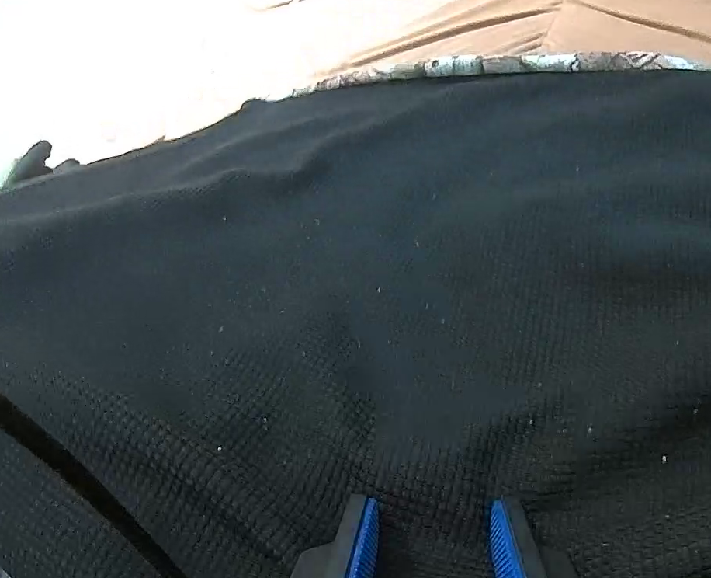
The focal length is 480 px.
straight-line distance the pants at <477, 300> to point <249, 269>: 84 millimetres
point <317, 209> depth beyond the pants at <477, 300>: 49 millimetres
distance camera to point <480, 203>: 176 millimetres
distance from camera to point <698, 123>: 170 millimetres
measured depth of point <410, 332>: 151 millimetres
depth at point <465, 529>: 113 millimetres
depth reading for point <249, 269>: 183 millimetres
